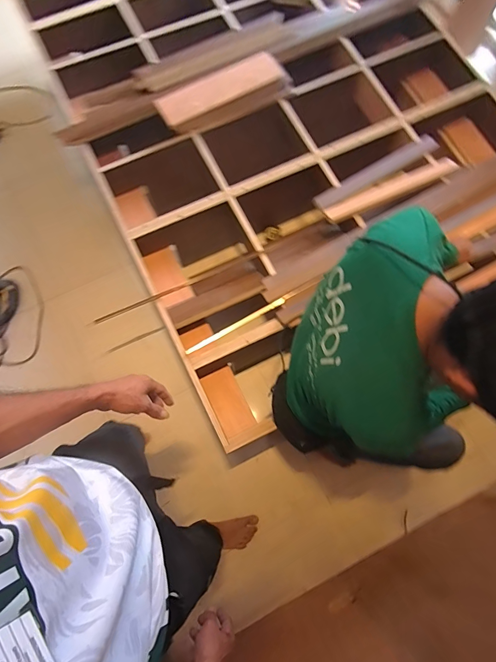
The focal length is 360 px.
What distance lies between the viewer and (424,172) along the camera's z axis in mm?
1359

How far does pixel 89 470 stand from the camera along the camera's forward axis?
0.483m

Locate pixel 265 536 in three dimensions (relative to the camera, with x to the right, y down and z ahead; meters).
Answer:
(0.066, 0.784, 1.268)

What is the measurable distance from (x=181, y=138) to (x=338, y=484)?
4.729 feet

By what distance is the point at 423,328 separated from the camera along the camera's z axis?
0.531 m

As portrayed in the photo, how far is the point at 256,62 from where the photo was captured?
146.8cm

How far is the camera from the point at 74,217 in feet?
6.078

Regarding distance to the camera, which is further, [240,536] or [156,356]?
[156,356]

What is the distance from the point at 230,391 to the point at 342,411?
0.673 metres

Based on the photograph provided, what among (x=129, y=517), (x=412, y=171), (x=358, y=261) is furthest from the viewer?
(x=412, y=171)

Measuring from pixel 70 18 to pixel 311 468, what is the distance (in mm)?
2103

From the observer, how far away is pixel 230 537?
121.8cm

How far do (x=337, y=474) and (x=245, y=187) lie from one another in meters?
1.121

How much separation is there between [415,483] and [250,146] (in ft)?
4.980

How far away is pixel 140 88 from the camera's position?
149.2 cm

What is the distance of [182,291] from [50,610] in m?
1.208

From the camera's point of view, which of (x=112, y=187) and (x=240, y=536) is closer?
(x=240, y=536)

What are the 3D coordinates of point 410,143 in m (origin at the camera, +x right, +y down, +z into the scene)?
(0.594, -0.660, 1.418)

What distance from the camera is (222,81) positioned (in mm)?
1444

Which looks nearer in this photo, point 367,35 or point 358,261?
point 358,261

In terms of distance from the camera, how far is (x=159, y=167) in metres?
1.514

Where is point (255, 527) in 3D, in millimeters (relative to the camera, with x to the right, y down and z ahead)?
(29, 736, 1253)

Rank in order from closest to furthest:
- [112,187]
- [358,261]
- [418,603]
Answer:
[358,261]
[418,603]
[112,187]
